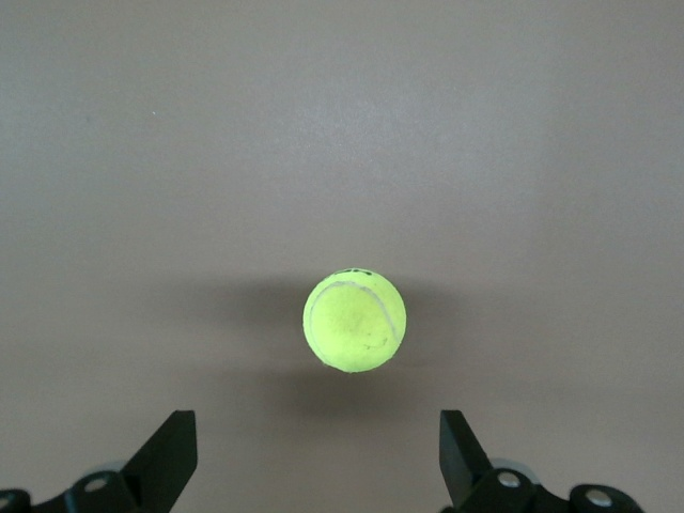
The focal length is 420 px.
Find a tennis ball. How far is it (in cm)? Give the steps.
Location: (355, 312)
Edges: (354, 268), (354, 371)
Size in pixels = 371 - 268 = 103 px
Actual size ~ 6.4 cm
Distance from the camera = focal length * actual size / size in pixels = 420 * 6.4 / 103 = 26.1 cm
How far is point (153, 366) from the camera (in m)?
0.304
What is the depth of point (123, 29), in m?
0.277
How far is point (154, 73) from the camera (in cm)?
28.0
